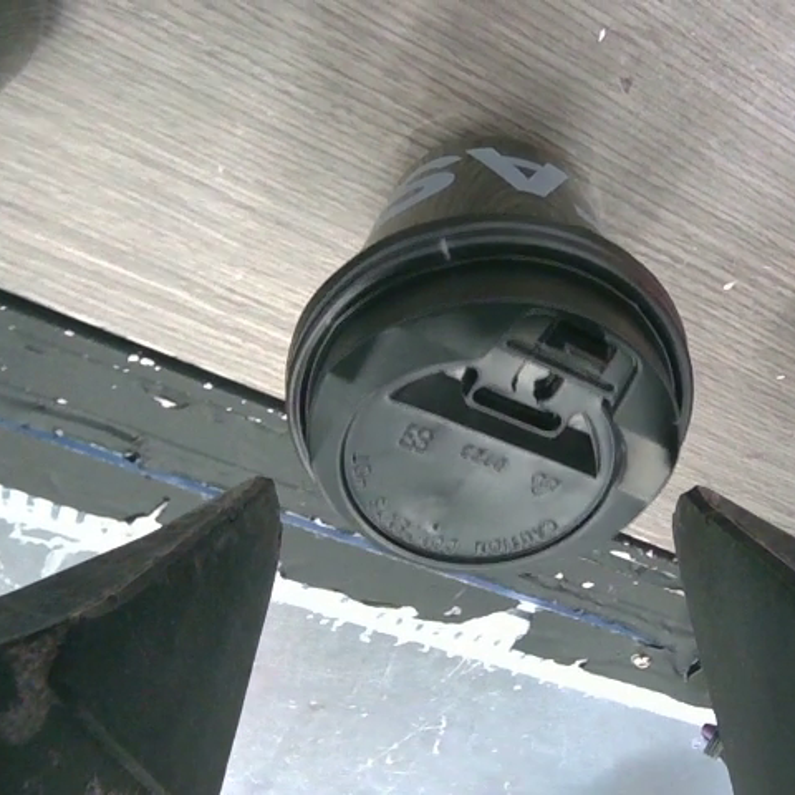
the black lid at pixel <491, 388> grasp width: 8.3 cm
